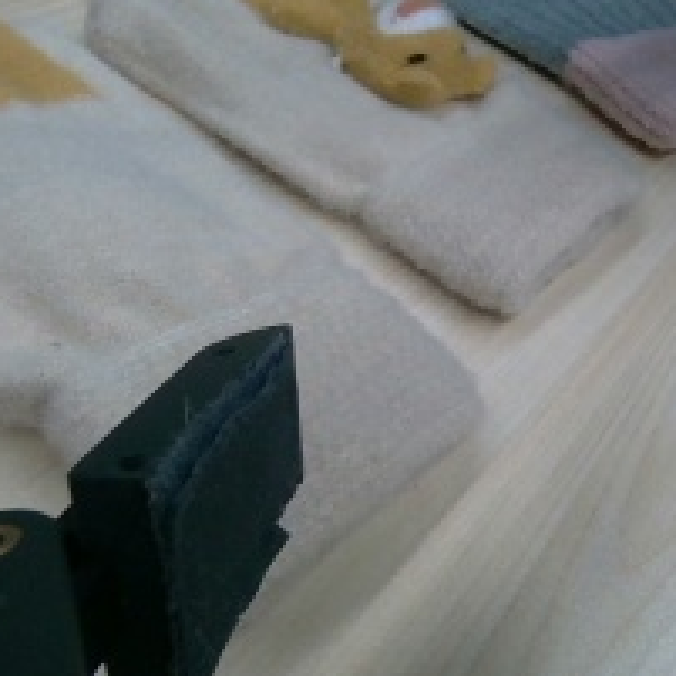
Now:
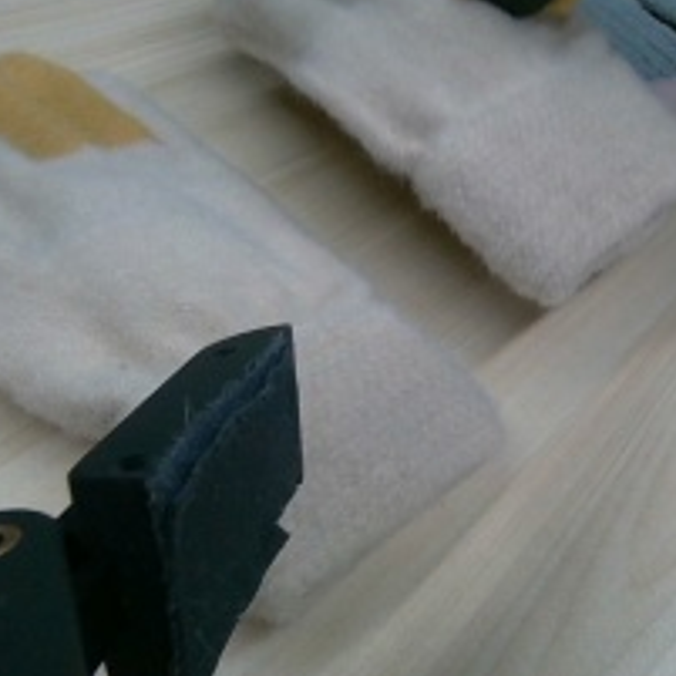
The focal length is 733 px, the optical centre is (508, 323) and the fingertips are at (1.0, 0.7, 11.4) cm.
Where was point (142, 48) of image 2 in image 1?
out of view
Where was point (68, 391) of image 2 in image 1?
out of view
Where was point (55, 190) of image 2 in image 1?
out of view
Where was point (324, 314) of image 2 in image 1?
[284, 283]
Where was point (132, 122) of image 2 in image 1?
[69, 76]
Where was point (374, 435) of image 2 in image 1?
[341, 415]
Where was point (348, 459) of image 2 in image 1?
[312, 442]
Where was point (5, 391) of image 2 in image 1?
out of view
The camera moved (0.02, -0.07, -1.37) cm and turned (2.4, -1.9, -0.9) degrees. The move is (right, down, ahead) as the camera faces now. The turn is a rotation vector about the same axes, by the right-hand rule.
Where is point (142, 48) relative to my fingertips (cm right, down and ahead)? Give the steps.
In image 1: out of view, so can't triangulate
Depth ≈ 26.3 cm
Right of the camera ≈ -13.3 cm
Down from the camera ≈ -10.0 cm
From the fingertips = (right, down, depth) − fingertips = (-13.3, -10.0, 26.3) − (1.0, 0.7, 11.4) = (-14.3, -10.7, 14.9) cm
Would the fingertips close on that exact spot? no
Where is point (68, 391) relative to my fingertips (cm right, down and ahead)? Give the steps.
In image 1: out of view, so can't triangulate
Depth ≈ 14.7 cm
Right of the camera = (x − centre x) × depth ÷ focal length = (68 − 508) × 14.7 ÷ 733 = -8.8 cm
Down from the camera = (y − centre y) × depth ÷ focal length = (391 − 323) × 14.7 ÷ 733 = 1.4 cm
From the fingertips = (right, down, depth) − fingertips = (-8.8, 1.4, 14.7) − (1.0, 0.7, 11.4) = (-9.8, 0.7, 3.3) cm
Would the fingertips close on that exact spot? no
